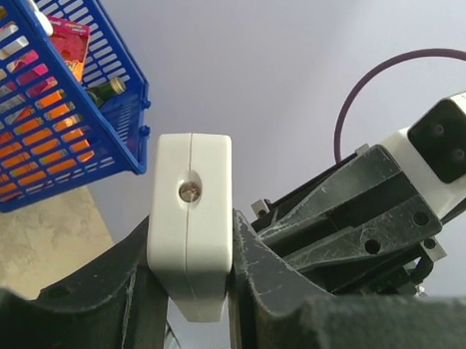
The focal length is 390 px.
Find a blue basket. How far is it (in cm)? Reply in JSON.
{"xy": [25, 79], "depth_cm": 43.3}
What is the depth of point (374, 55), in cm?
78.6
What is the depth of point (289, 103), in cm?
80.4
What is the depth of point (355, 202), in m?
0.224
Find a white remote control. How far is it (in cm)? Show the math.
Pixel: (190, 208)
Edges: (149, 228), (232, 228)
Size in pixels = 232 - 149 = 83 px
True size ~ 1.9 cm
Depth = focal length * true size / size in pixels = 390 * 1.9 / 83 = 8.9 cm
